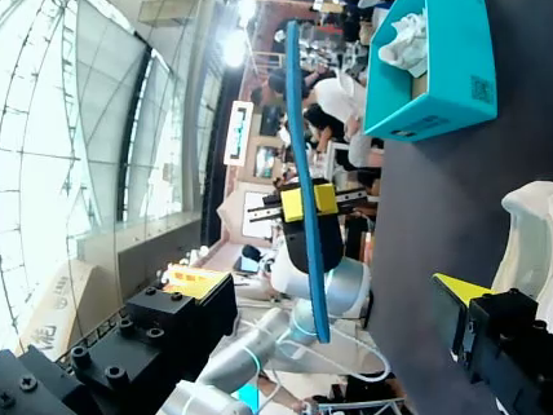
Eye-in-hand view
Depth-wise, the point at (389, 20) exceeds the point at (164, 303) by 42.7 cm.
The camera sees the point at (226, 120) at a depth of 703.4 cm.
The actual distance between the point at (417, 332) and the point at (246, 179) is close to 698.7 cm.
The distance from the camera to the point at (417, 297) comes out to 55.3 cm.
